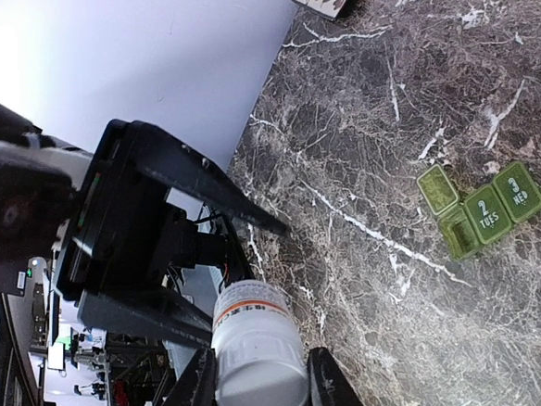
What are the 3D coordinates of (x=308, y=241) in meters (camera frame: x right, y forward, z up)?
(0.050, 0.417, -0.051)

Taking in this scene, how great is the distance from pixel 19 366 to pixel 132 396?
272.4cm

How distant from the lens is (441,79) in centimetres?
27.3

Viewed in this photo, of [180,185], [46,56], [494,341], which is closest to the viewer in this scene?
[180,185]

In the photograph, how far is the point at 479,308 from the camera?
0.21 m

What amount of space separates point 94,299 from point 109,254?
0.97 inches

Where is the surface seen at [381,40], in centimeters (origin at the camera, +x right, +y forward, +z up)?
(14.2, 35.2, 20.6)

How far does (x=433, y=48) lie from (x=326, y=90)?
0.18 m

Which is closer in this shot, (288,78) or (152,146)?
(152,146)

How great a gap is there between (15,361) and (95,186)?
522.8 cm

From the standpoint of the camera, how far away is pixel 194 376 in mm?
73

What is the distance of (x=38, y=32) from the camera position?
0.44 m

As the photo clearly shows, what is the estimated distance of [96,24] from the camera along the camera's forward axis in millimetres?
480

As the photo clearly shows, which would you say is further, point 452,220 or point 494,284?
point 452,220

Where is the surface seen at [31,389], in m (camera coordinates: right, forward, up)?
(-3.602, 3.271, -2.852)

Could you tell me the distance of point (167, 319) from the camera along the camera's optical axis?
0.13 metres

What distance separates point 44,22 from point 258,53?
0.45 meters

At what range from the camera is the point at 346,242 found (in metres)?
0.36

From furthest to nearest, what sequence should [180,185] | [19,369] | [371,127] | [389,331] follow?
[19,369], [371,127], [389,331], [180,185]

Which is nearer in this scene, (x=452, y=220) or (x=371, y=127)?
(x=452, y=220)

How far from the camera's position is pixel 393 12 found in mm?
335

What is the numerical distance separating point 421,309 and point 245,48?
1.887 feet

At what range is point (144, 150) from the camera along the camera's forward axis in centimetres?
13.7
